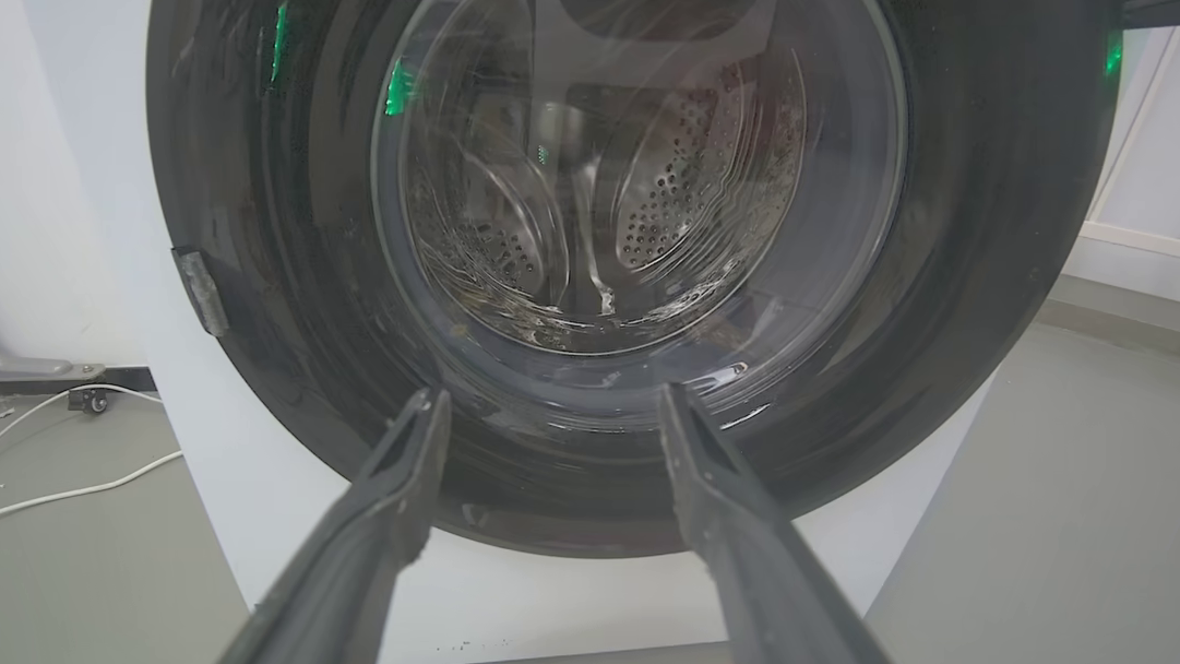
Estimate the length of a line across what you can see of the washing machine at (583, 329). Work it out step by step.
Actual span: about 54.0 cm
Opposite edges: (139, 329), (1022, 329)
Apparent span = 1022 - 139 = 883 px
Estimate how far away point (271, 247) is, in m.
0.282
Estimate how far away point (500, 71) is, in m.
0.309
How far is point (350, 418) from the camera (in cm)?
33.7
